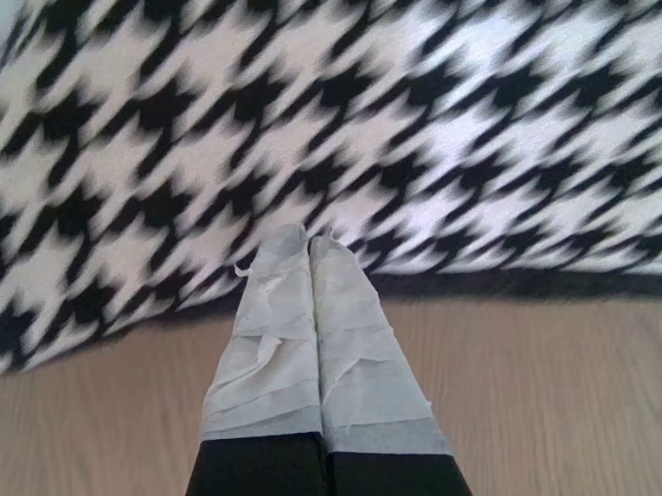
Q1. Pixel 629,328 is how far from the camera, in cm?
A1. 39.9 centimeters

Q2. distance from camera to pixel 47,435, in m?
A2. 0.272 meters

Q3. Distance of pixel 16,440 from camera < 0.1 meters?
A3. no

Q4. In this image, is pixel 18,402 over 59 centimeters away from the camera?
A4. no

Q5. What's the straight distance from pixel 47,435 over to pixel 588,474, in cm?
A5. 33.5 centimeters

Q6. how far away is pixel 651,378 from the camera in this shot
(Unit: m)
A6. 0.403 meters

